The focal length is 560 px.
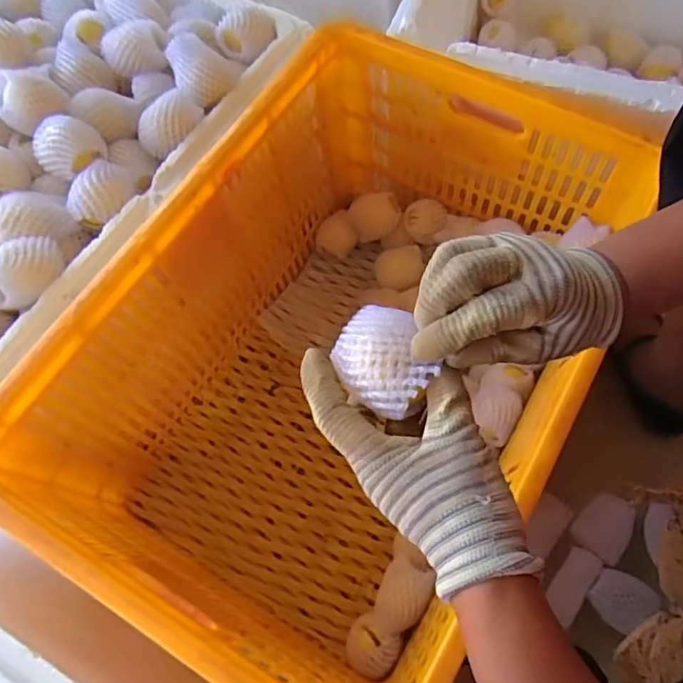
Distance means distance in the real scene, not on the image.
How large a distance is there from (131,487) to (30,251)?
0.318 meters

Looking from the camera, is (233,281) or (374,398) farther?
(233,281)

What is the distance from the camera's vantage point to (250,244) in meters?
0.687

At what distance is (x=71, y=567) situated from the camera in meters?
0.408

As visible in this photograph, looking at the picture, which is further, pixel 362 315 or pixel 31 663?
pixel 31 663

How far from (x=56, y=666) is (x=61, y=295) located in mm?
300

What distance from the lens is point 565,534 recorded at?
2.166 ft

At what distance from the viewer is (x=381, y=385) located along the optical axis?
31.9 cm

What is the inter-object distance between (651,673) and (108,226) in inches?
25.41

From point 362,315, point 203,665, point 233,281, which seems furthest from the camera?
point 233,281

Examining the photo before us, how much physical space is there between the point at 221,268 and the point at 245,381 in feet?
0.571

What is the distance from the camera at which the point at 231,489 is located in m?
0.716

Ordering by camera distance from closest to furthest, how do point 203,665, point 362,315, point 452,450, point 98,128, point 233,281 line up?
point 452,450 → point 362,315 → point 203,665 → point 98,128 → point 233,281

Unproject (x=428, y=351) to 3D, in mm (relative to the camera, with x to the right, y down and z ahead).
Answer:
(49, 6, 310)

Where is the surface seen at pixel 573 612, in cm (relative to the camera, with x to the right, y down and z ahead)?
(26.2, 30.6, 61.9)

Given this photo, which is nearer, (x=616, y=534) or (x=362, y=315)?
(x=362, y=315)

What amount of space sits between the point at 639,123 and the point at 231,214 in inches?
17.16

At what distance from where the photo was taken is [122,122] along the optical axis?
1.999ft

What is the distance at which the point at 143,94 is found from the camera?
2.034ft

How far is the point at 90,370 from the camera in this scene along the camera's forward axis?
0.565m

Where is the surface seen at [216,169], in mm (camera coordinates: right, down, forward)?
(-122, -170, 559)

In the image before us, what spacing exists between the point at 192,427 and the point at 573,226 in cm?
53.9

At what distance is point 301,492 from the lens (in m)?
0.708
